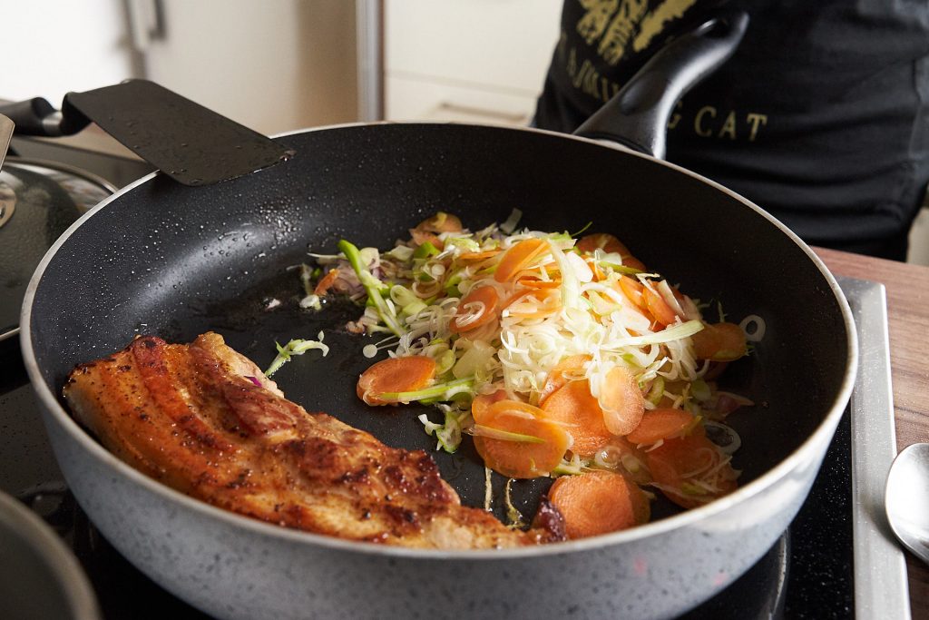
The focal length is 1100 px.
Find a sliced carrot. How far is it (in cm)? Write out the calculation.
Position in the image: (598, 503)
Endpoints: (549, 499), (650, 506)
Apparent size = sqrt((650 - 549)^2 + (506 - 499)^2) = 101 px
Physical size: about 3.3 cm
Distance = focal length * physical size / apparent size = 1100 * 3.3 / 101 = 35.9 cm
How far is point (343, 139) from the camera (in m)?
0.483
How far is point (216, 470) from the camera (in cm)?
32.4
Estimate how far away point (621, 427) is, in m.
0.391
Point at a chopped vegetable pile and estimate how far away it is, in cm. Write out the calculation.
Position in the image: (548, 359)
Endpoints: (314, 256), (734, 449)
Apparent size = sqrt((734 - 314)^2 + (449 - 256)^2) = 462 px
Physical size: about 17.7 cm
Distance = focal length * physical size / apparent size = 1100 * 17.7 / 462 = 42.1 cm
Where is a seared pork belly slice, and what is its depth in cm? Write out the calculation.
Position in the image: (272, 452)
Endpoints: (72, 374), (558, 537)
Apparent size = sqrt((558 - 72)^2 + (537 - 374)^2) = 513 px
Physical size: about 15.7 cm
Distance = focal length * physical size / apparent size = 1100 * 15.7 / 513 = 33.7 cm
